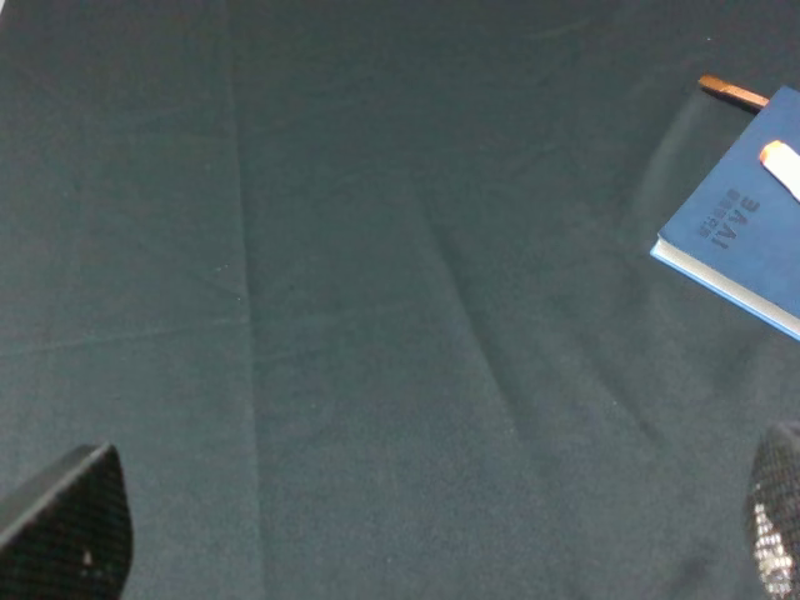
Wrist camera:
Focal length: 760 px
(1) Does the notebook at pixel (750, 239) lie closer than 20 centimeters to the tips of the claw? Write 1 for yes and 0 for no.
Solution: 0
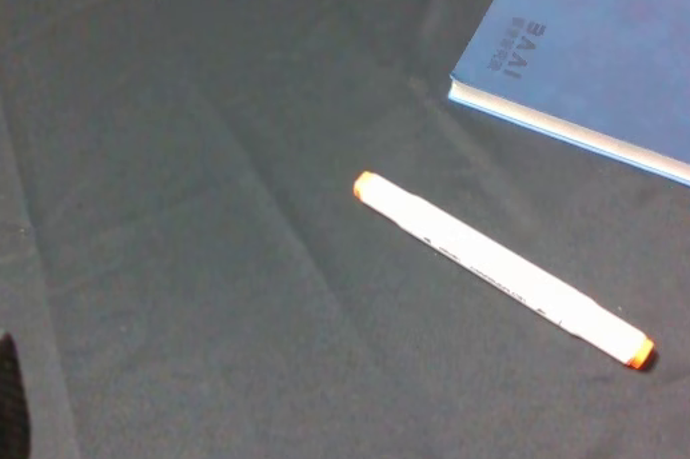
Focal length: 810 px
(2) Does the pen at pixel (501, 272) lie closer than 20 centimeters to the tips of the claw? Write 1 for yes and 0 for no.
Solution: 0
